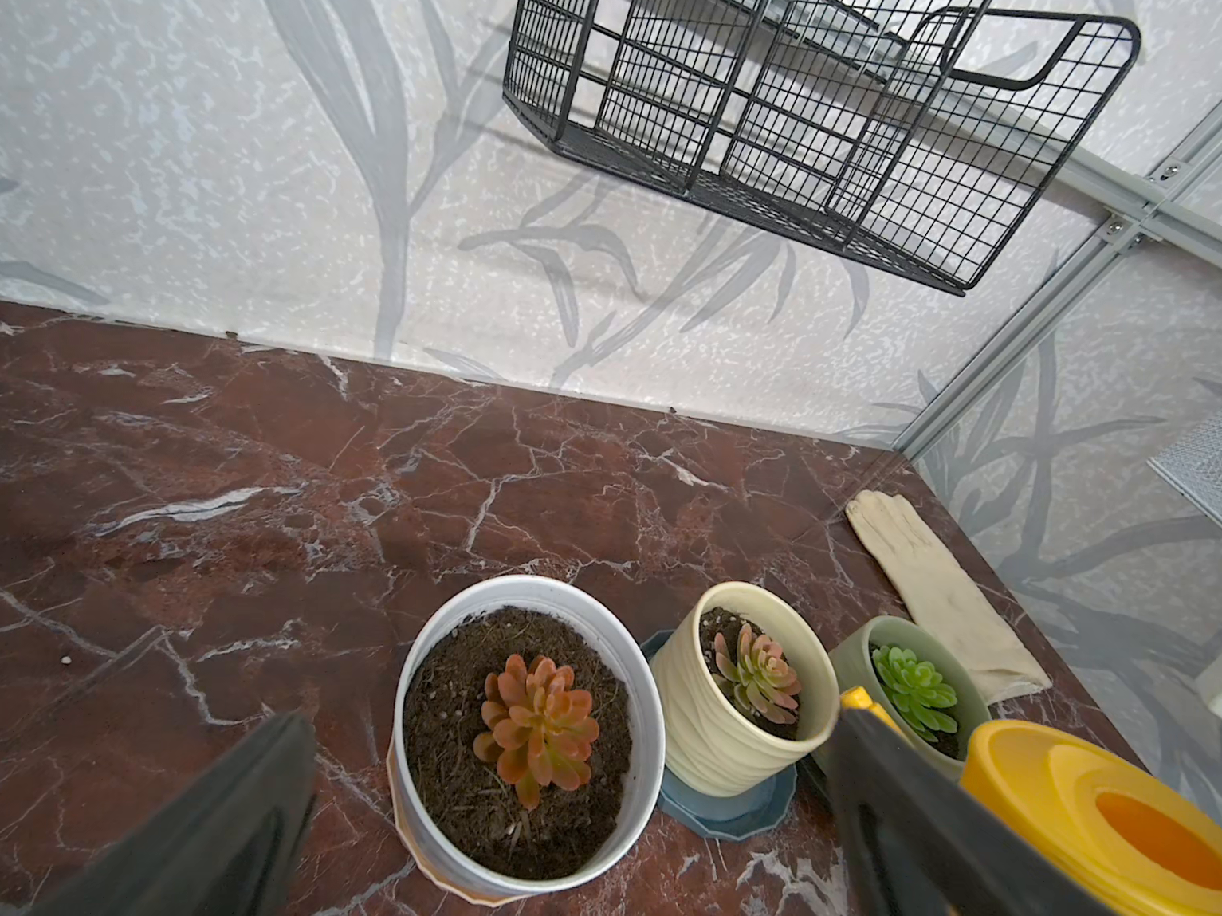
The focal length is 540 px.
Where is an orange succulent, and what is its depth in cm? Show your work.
Location: (538, 729)
Edge pixels: (487, 725), (593, 742)
Size in the image = √((593 − 487)² + (742 − 725)²) = 107 px
Physical size ≈ 5.2 cm
Depth = focal length × physical size ÷ size in the image = 540 × 5.2 ÷ 107 = 26.2 cm
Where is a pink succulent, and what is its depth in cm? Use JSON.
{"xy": [757, 675], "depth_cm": 34.6}
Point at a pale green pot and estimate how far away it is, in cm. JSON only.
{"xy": [964, 679], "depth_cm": 40.4}
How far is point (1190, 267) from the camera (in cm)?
60.0
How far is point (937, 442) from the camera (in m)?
0.84
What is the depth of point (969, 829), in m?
0.07
